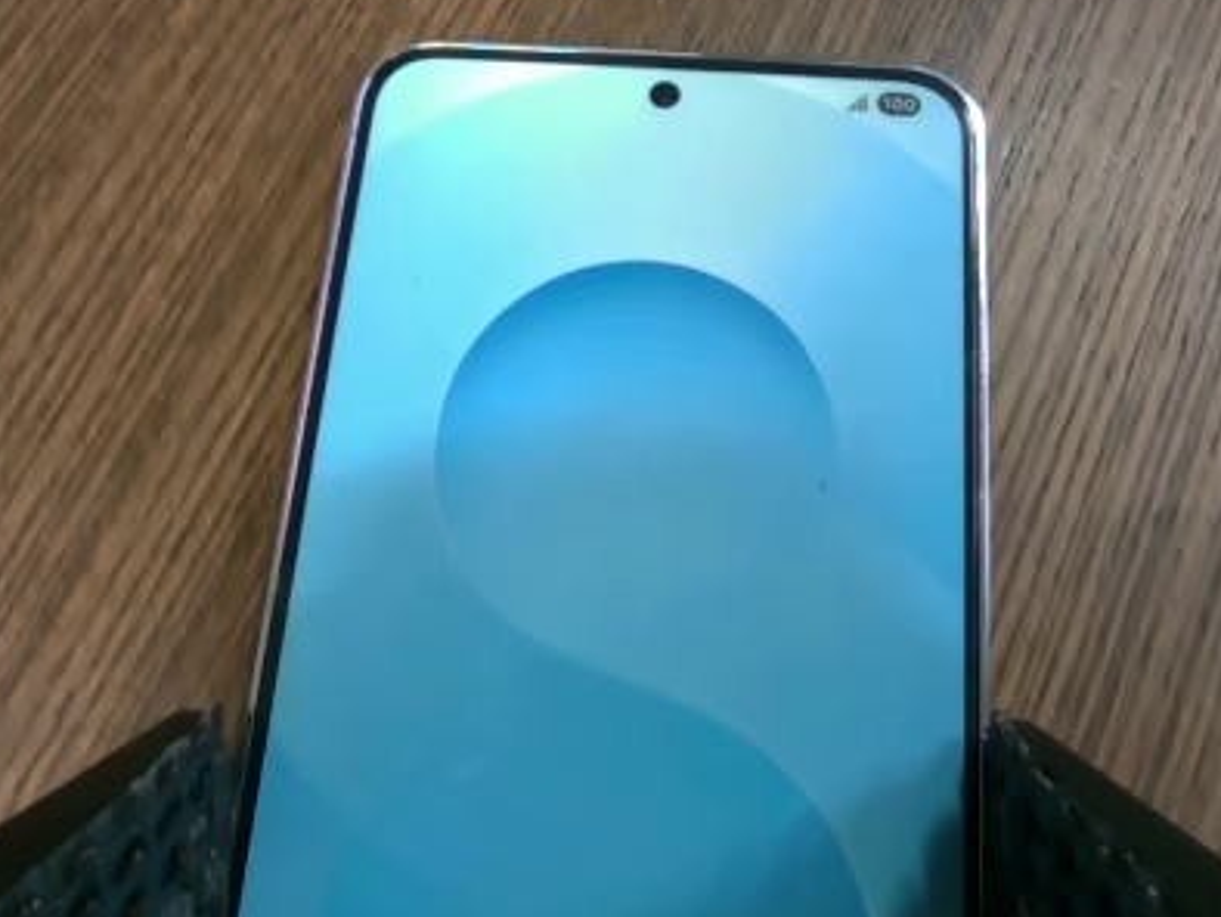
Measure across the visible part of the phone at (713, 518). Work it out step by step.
Physical size ≈ 6.7 cm
Edges: (289, 503), (986, 528)
Size in pixels = √((986 - 289)² + (528 - 503)²) = 697 px
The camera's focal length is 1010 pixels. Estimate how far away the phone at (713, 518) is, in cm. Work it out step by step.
Distance = focal length · physical size / size in pixels = 1010 · 6.7 / 697 = 9.7 cm
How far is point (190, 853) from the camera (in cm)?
8.7
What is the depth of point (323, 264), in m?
0.107
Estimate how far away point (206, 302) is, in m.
0.114
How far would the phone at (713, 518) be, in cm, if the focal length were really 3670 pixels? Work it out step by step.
Distance = focal length · physical size / size in pixels = 3670 · 6.7 / 697 = 35.3 cm
